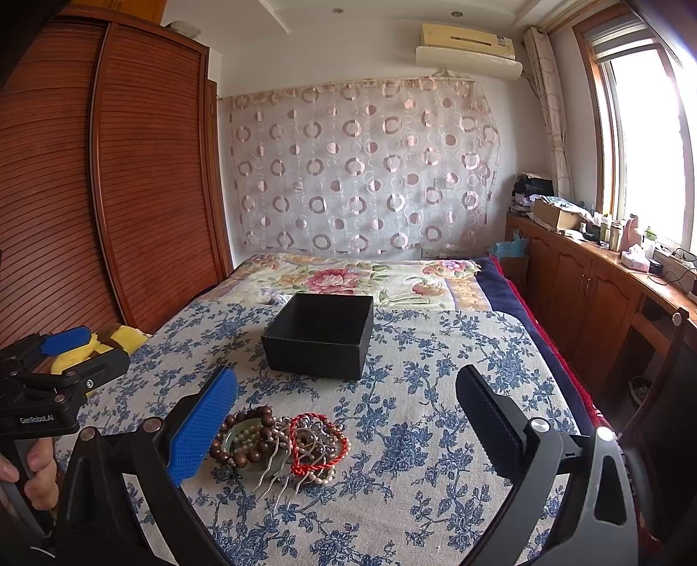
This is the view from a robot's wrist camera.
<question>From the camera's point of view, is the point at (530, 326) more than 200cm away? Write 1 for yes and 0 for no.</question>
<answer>0</answer>
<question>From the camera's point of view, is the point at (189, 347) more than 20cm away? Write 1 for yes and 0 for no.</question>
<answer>1</answer>
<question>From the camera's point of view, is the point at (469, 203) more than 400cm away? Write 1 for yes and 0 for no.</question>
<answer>0</answer>
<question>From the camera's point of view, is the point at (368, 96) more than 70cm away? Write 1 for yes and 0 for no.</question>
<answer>1</answer>
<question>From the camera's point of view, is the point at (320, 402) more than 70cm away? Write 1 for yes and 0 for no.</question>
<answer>0</answer>
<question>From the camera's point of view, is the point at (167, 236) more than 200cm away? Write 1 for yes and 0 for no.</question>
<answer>0</answer>
